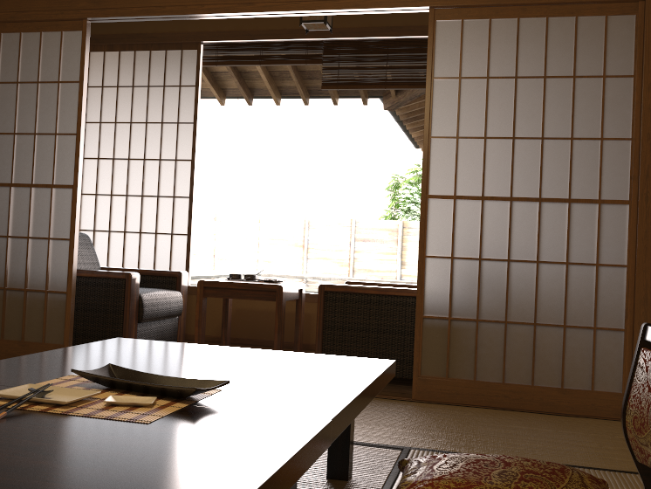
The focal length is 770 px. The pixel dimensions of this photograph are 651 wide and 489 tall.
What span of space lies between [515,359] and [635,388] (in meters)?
4.88

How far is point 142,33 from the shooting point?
598 centimetres

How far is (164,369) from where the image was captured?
81.6 inches

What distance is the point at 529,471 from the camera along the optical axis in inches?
78.7

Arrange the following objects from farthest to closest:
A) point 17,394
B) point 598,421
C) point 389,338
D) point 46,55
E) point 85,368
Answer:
point 46,55 → point 389,338 → point 598,421 → point 85,368 → point 17,394

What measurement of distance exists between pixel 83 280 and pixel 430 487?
326 centimetres

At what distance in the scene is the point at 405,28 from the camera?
5.53 metres

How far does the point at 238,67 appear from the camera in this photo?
7.12m

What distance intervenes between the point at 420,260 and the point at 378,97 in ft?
12.7

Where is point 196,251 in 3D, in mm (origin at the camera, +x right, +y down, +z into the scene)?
(-2066, 105, 12344)

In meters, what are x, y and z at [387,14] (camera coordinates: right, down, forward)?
(0.45, -1.66, 5.57)

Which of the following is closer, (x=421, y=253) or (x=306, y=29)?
(x=421, y=253)

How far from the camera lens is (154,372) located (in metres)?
2.02

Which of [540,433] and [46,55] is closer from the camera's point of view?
[540,433]

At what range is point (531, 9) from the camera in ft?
12.3

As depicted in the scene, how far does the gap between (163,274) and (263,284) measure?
1.04m

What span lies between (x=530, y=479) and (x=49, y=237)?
10.5 feet

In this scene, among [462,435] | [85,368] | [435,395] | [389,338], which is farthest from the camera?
[389,338]

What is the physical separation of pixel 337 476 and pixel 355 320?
6.15ft

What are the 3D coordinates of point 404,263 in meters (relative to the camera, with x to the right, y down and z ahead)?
(1.18, 0.28, 11.62)

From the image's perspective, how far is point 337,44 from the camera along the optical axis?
5.72 metres

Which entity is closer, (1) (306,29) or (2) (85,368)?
(2) (85,368)

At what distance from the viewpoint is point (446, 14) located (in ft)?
12.6
